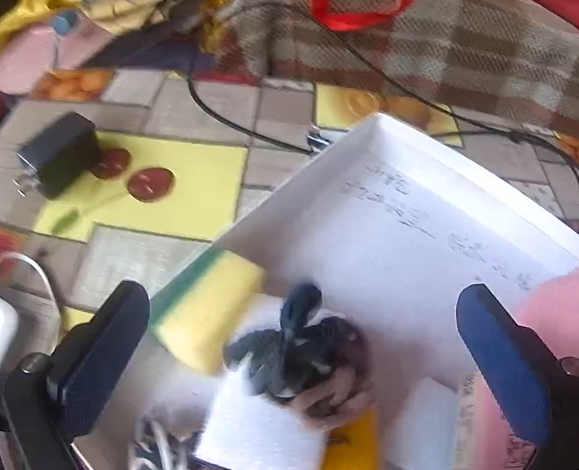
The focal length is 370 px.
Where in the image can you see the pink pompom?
[573, 317]

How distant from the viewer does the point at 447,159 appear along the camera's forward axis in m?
0.267

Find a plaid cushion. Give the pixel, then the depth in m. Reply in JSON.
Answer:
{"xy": [458, 52], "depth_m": 0.416}

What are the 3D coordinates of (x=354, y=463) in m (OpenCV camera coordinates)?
(0.028, 0.107, 0.147)

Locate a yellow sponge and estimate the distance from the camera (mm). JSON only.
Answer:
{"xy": [211, 311], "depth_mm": 172}

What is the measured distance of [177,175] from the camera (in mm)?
289

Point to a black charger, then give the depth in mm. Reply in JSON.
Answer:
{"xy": [60, 160], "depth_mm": 247}

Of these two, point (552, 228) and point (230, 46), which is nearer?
point (552, 228)

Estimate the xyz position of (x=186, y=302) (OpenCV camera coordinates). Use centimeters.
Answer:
(-5.0, 3.3, 17.3)

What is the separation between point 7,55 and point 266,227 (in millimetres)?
643

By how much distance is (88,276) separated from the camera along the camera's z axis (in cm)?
22.7

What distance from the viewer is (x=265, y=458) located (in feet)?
0.442

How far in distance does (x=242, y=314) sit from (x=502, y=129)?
1.199 ft

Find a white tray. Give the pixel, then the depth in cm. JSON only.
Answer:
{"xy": [368, 130], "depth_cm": 28.1}

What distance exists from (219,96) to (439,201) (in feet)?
0.755

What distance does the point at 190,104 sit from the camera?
0.335 m

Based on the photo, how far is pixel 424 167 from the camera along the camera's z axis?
0.926 feet

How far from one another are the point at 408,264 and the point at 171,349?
0.536 ft

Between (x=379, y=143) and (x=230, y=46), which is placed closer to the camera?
(x=379, y=143)

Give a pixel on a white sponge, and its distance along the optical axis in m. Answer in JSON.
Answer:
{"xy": [259, 431], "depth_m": 0.140}

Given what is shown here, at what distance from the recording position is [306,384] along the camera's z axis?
0.134m

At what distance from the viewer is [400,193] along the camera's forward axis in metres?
0.284
